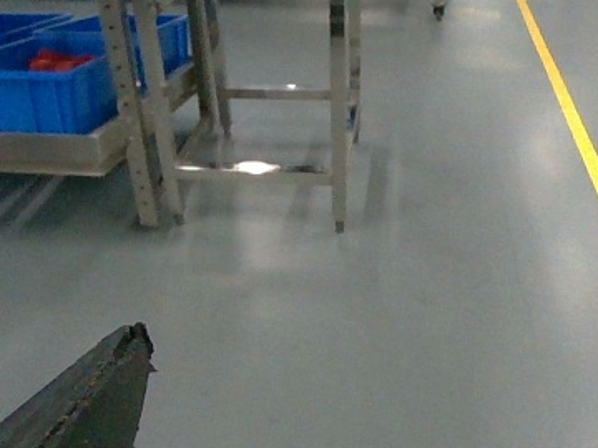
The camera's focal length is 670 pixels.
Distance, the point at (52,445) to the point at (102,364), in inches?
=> 0.6 in
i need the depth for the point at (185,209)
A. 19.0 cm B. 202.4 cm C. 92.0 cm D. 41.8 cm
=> B.
